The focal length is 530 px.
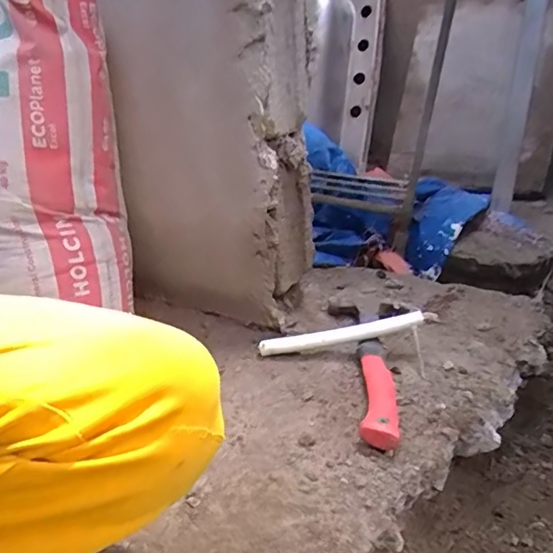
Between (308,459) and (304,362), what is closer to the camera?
(308,459)

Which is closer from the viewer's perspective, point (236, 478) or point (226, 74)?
point (236, 478)

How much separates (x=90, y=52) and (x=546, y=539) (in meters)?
0.816

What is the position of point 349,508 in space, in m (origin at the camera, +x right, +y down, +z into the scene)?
(0.071, 0.223, 0.513)

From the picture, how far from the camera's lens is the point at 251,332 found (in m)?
0.827

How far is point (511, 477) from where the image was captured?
2.220ft

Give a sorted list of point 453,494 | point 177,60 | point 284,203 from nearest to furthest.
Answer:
point 453,494 → point 177,60 → point 284,203

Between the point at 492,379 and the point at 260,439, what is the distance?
0.306 m

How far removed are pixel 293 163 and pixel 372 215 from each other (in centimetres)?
42.4

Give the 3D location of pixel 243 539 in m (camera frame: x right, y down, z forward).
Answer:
(-0.030, 0.242, 0.493)

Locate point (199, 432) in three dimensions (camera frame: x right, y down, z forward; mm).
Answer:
(-53, 106, 364)

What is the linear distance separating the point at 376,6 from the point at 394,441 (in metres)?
1.588

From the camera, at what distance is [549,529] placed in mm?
616

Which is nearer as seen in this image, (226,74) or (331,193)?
(226,74)

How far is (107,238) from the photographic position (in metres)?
0.759

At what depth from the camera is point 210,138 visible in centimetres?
72.4

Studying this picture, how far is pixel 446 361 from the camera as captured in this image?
2.356ft

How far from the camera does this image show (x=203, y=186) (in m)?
0.778

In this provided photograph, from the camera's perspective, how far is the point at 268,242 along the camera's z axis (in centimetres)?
75.7

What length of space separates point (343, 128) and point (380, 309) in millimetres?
1075

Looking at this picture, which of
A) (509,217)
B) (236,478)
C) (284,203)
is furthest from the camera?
(509,217)

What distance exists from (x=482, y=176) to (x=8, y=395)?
121.4 cm

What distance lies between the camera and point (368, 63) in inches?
66.64
